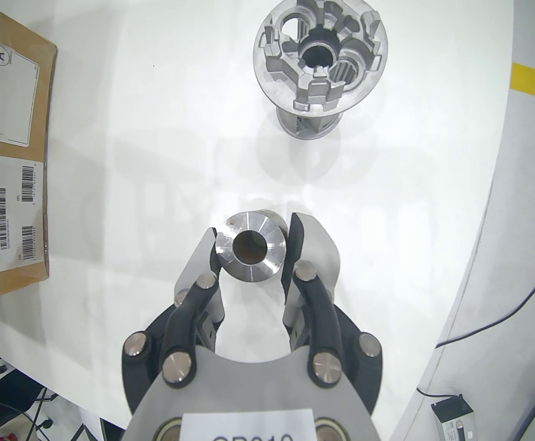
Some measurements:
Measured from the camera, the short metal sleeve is 11.1 cm away.
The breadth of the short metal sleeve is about 3.7 cm.
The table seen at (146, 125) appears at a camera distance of 15.7 cm.
